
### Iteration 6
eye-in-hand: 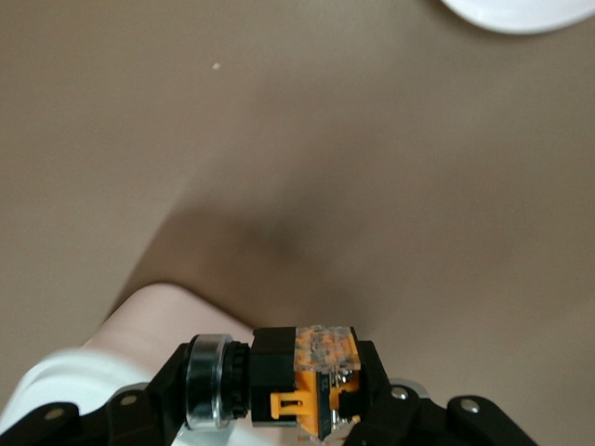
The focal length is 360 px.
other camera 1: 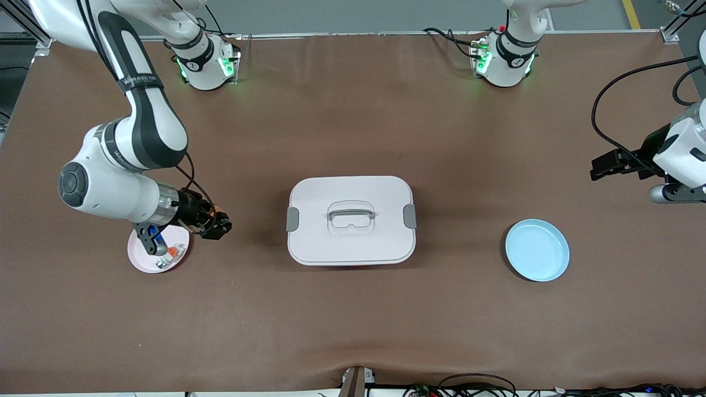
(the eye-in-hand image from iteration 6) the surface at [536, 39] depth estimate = 26.9 centimetres

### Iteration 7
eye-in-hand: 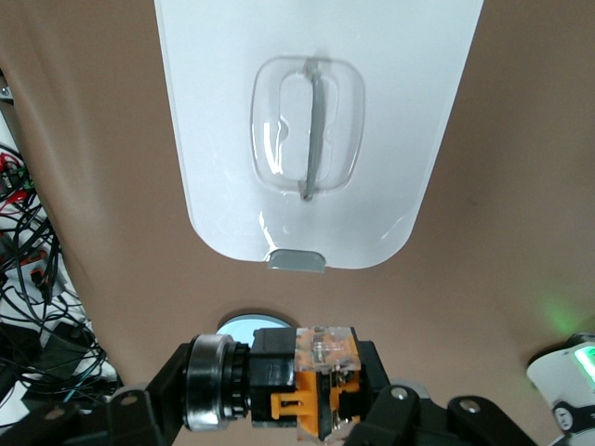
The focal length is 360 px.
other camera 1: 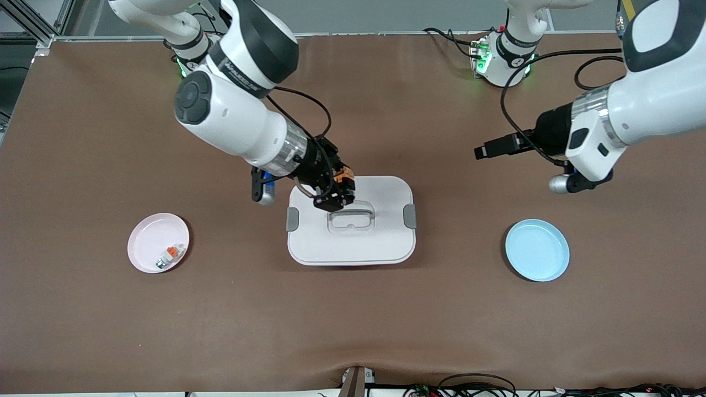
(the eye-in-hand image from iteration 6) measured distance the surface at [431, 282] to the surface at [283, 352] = 27.3 centimetres
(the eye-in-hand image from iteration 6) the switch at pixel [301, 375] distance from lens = 13.0 centimetres
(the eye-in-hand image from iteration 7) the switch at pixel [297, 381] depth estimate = 13.1 centimetres
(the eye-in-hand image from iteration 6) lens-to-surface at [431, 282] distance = 36.9 centimetres
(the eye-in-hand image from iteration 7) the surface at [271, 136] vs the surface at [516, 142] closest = The surface at [271, 136]
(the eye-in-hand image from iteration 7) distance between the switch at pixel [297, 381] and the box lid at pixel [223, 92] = 24.8 centimetres
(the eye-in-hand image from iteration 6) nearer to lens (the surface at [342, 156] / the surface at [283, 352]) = The surface at [283, 352]
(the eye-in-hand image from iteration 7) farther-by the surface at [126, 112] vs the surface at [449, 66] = 19.2 centimetres
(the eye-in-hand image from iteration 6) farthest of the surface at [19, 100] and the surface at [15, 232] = The surface at [15, 232]
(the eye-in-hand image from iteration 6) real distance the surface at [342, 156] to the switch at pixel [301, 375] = 22.9 centimetres
